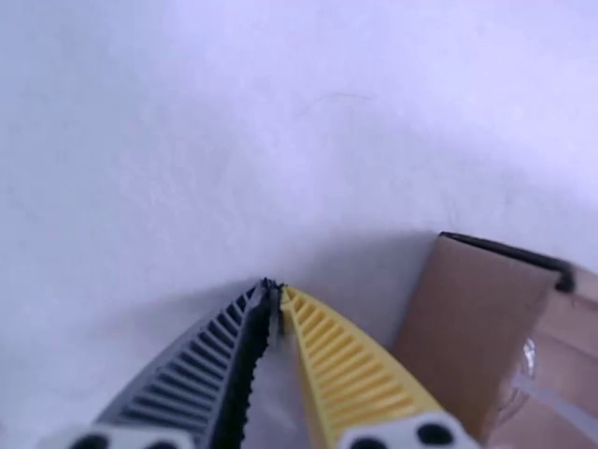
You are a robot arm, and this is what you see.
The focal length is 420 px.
Input: Let me know the depth of the surface at (149, 107). Don't use digits.
Output: Thirteen centimetres
Input: Let me know the depth of the surface at (220, 357). Don't use digits.
Output: Ten centimetres
Input: Let me know the depth of the surface at (25, 311). Don't use digits.
Output: Fourteen centimetres
Input: Let me know the depth of the surface at (270, 269). Don't use digits.
Output: Fifteen centimetres
Input: Let me know the depth of the surface at (574, 150). Don't use digits.
Output: Fifteen centimetres
Input: Let me know the depth of the surface at (458, 81). Don't use digits.
Output: Fourteen centimetres
Input: Depth to the surface at (130, 217), please. Don't use digits.
Output: Fourteen centimetres
Input: Next, the distance between the surface at (458, 81) and the surface at (574, 150). Don't use digits.
Output: Five centimetres
